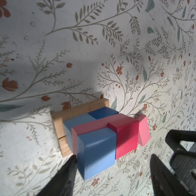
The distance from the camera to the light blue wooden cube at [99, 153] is 9 centimetres.
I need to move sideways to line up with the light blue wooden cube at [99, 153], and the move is 1 centimetre to the left.
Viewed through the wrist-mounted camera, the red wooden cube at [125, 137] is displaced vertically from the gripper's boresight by 1 centimetre up.
